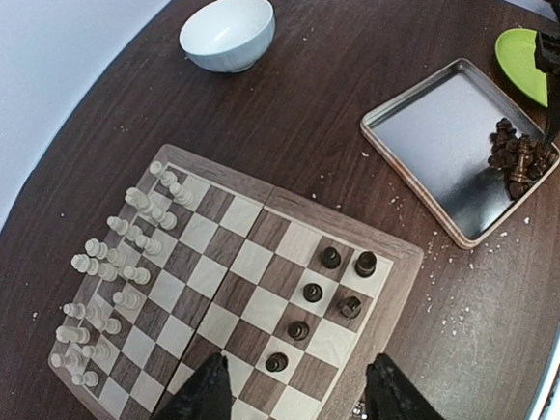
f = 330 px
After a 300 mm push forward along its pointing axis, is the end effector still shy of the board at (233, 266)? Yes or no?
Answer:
no
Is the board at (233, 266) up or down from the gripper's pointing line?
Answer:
down
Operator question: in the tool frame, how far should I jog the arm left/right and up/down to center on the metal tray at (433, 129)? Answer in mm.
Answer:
right: 142 mm, then up: 25 mm
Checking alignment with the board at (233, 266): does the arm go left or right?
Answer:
left
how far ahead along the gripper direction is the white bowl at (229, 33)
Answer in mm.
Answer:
382 mm
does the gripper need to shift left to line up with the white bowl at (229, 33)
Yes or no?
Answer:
yes
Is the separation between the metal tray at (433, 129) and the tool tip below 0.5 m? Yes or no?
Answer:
yes
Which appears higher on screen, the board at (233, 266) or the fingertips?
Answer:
the board at (233, 266)
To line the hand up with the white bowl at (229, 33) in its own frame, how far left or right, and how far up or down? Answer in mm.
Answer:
left: 92 mm, then up: 131 mm
